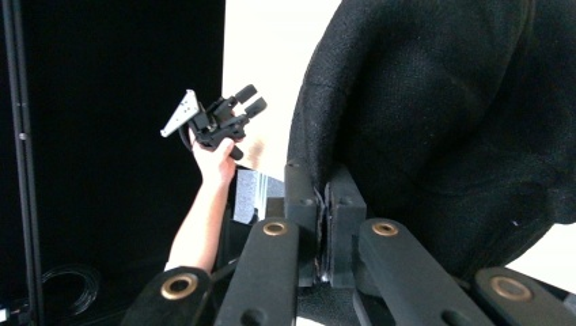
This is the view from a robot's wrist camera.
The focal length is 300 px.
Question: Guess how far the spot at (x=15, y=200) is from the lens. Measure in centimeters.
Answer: ~106.9 cm

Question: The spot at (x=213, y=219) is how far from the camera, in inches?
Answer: ~22.3 in

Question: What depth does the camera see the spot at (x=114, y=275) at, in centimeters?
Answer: ~137.9 cm

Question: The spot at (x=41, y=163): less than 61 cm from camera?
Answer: no

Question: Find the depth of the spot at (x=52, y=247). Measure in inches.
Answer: ~47.4 in

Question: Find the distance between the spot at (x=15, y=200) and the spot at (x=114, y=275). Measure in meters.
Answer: ~0.530 m

